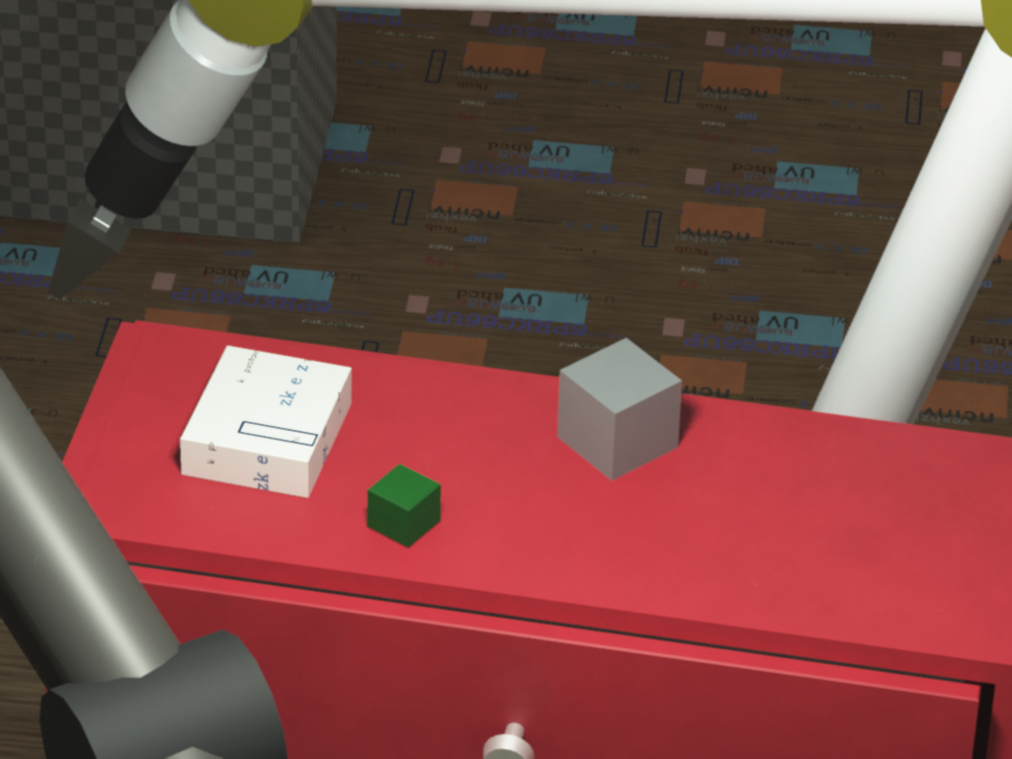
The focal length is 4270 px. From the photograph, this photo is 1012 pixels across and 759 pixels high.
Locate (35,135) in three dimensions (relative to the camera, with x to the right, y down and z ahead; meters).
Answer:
(-0.469, -0.243, 4.252)

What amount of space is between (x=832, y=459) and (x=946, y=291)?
0.507 ft

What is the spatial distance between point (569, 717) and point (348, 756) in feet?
0.435

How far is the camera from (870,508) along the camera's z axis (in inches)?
91.49

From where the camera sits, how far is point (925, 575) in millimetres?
2282

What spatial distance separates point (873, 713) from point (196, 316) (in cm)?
203.2

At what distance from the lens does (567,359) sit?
13.667ft

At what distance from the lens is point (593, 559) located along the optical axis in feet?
7.500

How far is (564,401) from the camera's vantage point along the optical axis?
2.345 metres

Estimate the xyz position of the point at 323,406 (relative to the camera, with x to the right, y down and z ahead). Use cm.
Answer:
(-10.0, 1.5, 234.0)

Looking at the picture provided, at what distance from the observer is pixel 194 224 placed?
429.8 centimetres

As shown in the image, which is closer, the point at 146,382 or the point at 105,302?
the point at 146,382

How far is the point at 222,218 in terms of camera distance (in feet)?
14.072

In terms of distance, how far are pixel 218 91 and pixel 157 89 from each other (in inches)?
1.53

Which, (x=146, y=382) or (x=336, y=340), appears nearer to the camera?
(x=146, y=382)

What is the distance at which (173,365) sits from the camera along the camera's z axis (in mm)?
2408

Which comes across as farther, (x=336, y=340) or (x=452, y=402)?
(x=336, y=340)
